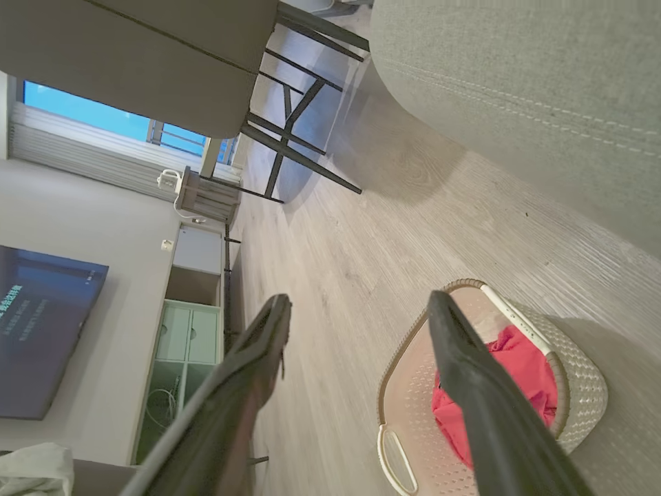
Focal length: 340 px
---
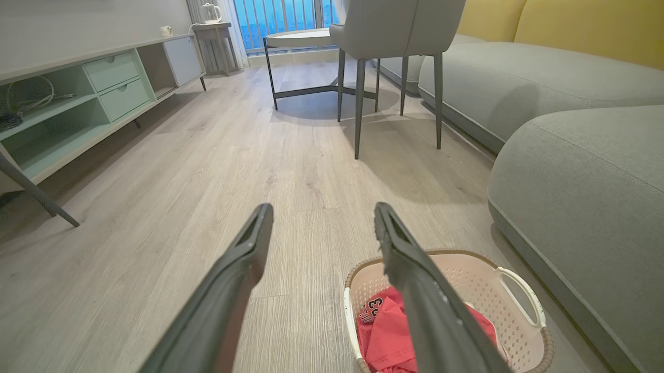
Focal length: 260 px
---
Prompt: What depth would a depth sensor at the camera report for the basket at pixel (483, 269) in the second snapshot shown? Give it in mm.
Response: ~482 millimetres.

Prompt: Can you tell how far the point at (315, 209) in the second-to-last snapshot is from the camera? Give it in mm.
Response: ~1484 millimetres.

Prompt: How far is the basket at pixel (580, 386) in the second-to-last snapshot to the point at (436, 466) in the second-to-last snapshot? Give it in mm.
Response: ~267 millimetres.

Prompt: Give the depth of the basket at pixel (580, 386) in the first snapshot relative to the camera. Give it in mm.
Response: ~318 millimetres.

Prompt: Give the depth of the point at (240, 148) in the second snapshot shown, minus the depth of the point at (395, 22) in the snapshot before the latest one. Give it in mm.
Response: 978 millimetres.

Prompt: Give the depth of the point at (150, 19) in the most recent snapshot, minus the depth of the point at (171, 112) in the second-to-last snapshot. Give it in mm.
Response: 1391 millimetres.

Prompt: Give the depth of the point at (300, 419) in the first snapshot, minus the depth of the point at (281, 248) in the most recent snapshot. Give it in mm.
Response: 420 millimetres.

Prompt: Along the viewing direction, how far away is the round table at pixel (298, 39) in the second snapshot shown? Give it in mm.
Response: ~1420 millimetres.

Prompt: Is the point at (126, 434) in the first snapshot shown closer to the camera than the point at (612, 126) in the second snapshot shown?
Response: Nope.

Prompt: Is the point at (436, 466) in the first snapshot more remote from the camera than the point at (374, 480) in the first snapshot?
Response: Nope.

